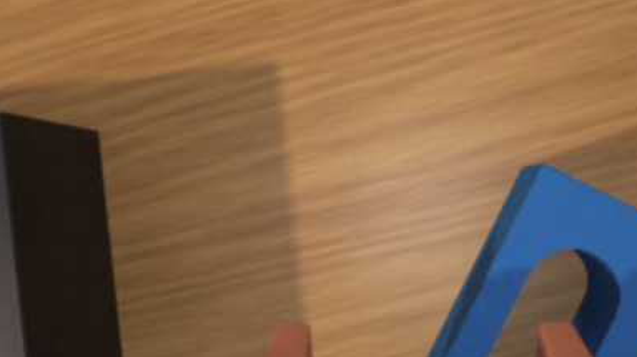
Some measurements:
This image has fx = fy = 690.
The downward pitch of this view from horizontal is 83°.
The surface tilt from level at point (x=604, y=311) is 90°.
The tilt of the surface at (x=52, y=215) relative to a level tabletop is 90°.
